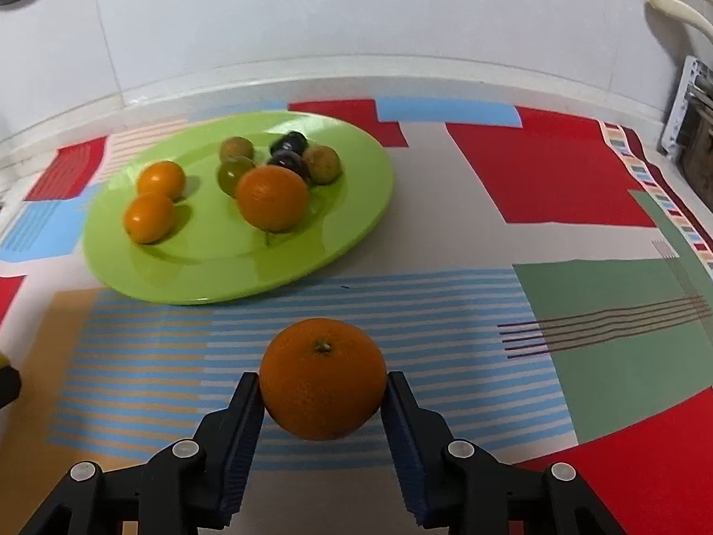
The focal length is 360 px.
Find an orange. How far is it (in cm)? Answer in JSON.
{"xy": [321, 372], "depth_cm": 10.0}
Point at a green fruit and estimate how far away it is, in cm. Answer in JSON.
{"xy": [231, 169], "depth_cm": 22.7}
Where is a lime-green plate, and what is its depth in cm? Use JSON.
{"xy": [215, 259], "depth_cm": 20.0}
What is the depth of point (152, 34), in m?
0.269
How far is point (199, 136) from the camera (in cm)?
28.9
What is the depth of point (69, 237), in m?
0.239
